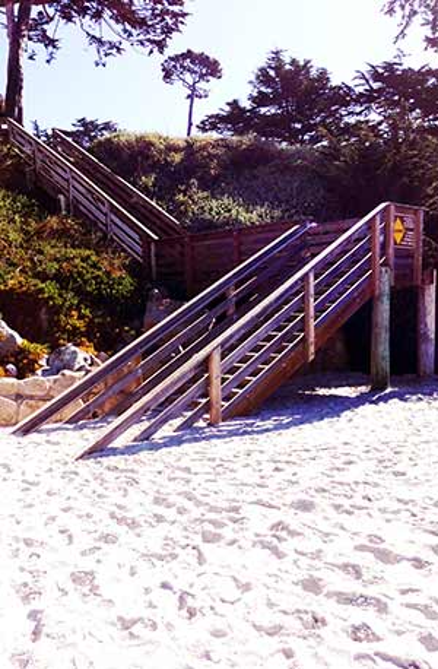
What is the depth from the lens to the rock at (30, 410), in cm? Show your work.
Edge pixels: (18, 419), (47, 400)
Physical span across the line of sight ≈ 41.5 cm
Span in the image = √((47 − 18)² + (419 − 400)²) = 35 px
Focal length ≈ 600 px
Depth = focal length × physical span ÷ span in the image = 600 × 41.5 ÷ 35 = 711.4 cm
